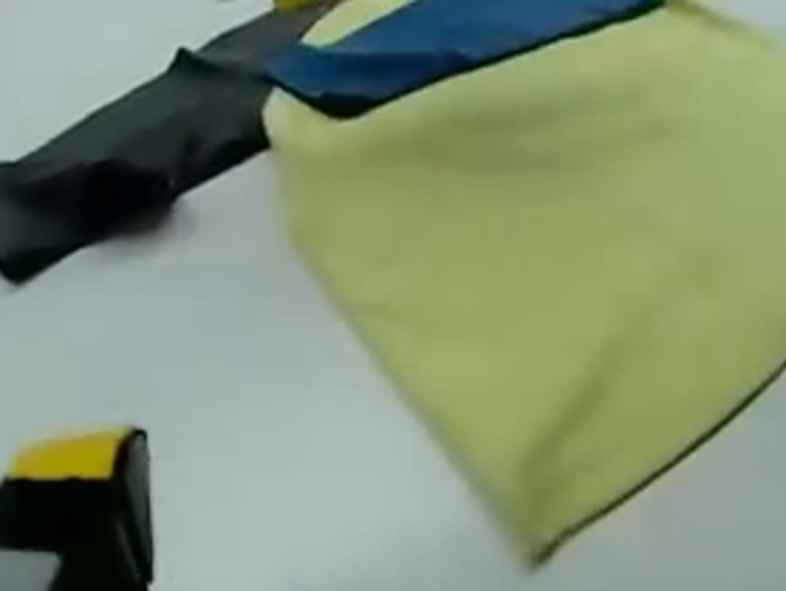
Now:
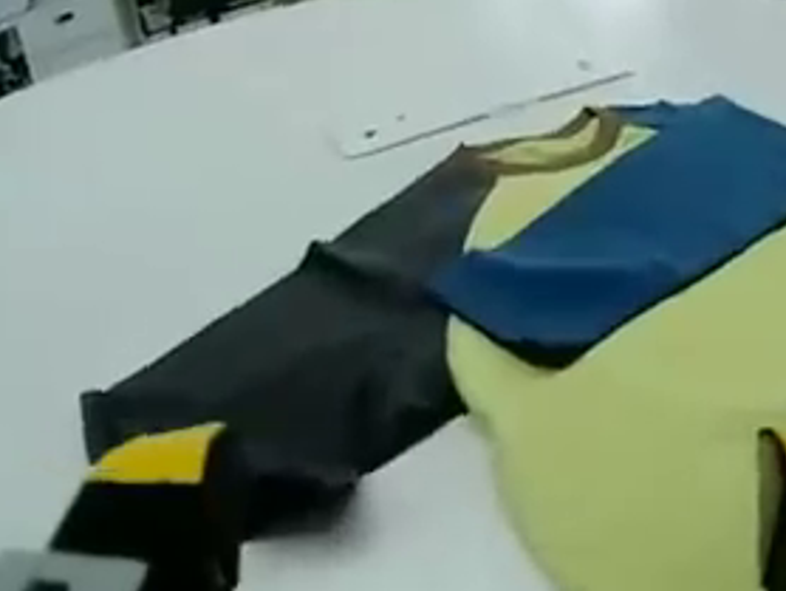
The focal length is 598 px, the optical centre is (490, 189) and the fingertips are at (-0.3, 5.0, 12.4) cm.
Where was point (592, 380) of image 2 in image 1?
[377, 127]
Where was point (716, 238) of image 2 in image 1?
[511, 38]
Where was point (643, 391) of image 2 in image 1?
[424, 137]
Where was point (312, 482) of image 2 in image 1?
[144, 175]
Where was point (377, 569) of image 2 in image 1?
[181, 252]
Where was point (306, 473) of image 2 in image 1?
[140, 166]
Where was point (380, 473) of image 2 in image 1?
[199, 190]
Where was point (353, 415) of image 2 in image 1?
[185, 144]
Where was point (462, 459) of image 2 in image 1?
[261, 176]
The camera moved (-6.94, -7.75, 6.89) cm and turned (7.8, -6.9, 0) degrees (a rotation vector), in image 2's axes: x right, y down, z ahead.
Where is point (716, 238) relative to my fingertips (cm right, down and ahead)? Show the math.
Same point in image 1: (511, 38)
Lens distortion: too large to triangulate
Depth ~ 33.1 cm
Right of the camera ~ 13.2 cm
Down from the camera ~ 2.9 cm
Offset = (right, down, depth) - fingertips = (13.2, 2.9, 33.1) - (-0.3, 5.0, 12.4) = (13.5, -2.1, 20.7) cm
Between the fingers? no
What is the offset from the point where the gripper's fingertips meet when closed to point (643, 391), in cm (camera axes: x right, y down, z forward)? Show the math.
Same point in image 1: (424, 137)
Lens distortion: too large to triangulate
Depth ~ 24.9 cm
Right of the camera ~ 6.8 cm
Down from the camera ~ 9.0 cm
Offset = (right, down, depth) - fingertips = (6.8, 9.0, 24.9) - (-0.3, 5.0, 12.4) = (7.1, 4.0, 12.5) cm
Between the fingers? no
